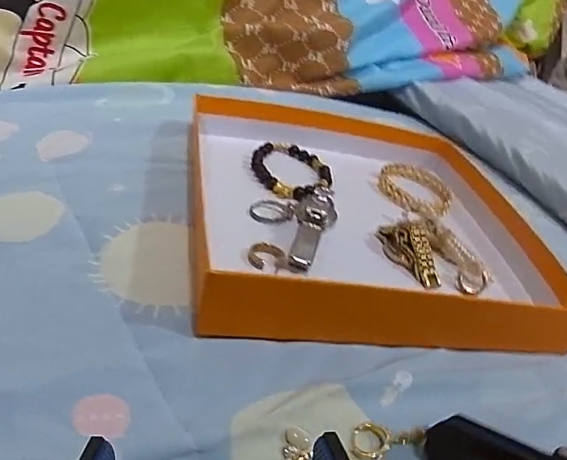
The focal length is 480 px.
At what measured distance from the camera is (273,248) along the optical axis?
233mm

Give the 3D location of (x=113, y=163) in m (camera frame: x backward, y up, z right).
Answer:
(-0.277, 0.042, -0.100)

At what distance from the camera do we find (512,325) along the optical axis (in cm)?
20.5

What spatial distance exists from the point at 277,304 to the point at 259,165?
14.5cm

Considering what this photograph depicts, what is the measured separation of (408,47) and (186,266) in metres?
0.472

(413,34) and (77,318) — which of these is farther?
(413,34)

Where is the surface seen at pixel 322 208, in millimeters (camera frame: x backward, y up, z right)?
(-273, 12, 22)

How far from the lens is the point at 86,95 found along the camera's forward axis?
35.6cm

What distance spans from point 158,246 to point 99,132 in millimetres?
135

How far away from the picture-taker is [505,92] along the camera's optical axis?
2.170 ft

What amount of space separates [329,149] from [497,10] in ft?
1.877

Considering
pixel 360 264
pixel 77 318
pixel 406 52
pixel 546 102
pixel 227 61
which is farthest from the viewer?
pixel 546 102

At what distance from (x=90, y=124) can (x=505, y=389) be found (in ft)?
0.994

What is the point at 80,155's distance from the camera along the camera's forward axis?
279mm

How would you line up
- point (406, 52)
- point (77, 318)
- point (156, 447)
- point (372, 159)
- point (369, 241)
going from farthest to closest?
point (406, 52), point (372, 159), point (369, 241), point (77, 318), point (156, 447)

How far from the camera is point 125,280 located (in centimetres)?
19.5

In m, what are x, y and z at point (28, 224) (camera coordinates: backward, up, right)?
(-0.213, 0.007, -0.123)

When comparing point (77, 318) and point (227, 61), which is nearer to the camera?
point (77, 318)

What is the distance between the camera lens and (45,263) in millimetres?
192

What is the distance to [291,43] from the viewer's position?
1.568ft

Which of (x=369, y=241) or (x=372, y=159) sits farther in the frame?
(x=372, y=159)

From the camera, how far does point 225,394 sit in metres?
0.159

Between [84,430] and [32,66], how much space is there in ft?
1.179
